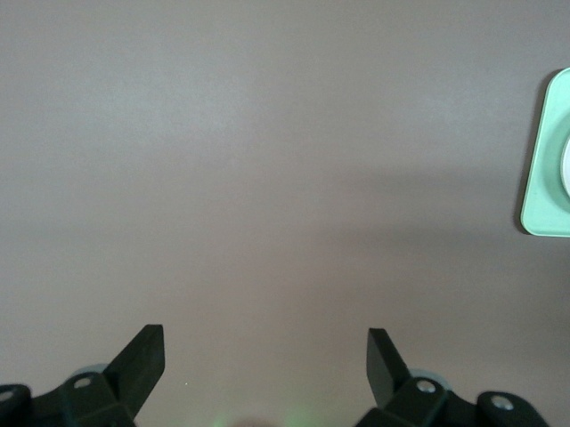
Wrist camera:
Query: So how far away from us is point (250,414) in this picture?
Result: about 0.669 meters
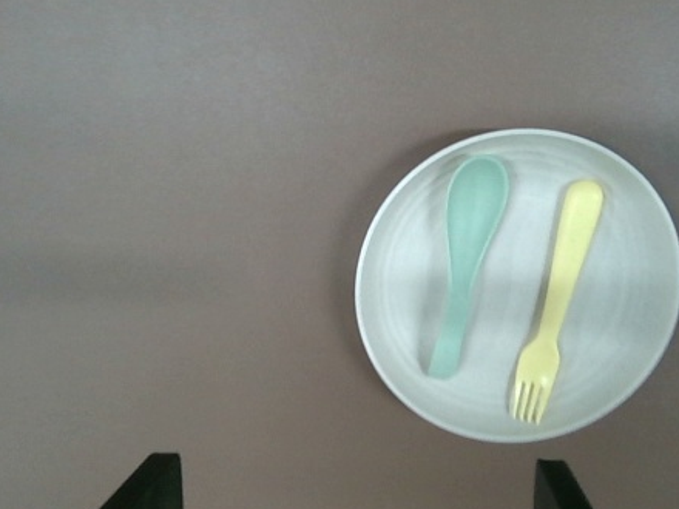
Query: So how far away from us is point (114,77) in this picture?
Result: about 0.371 meters
